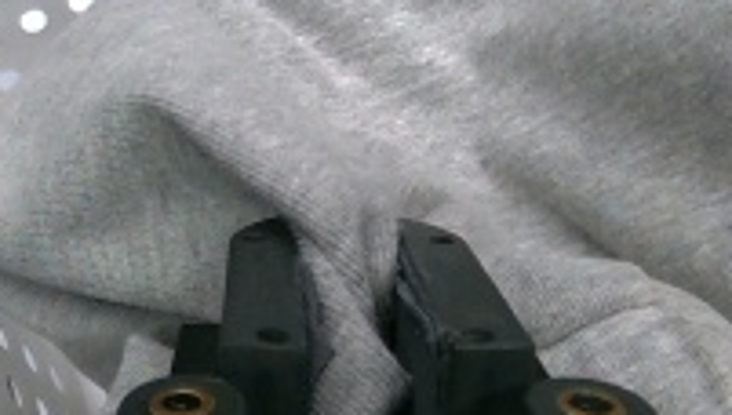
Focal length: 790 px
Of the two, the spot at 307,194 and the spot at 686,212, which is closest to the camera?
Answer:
spot at 307,194
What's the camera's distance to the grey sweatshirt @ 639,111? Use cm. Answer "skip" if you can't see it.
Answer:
15.3
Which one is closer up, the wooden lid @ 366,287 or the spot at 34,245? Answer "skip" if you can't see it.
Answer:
skip
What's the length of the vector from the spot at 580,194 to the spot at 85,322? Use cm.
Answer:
9.1
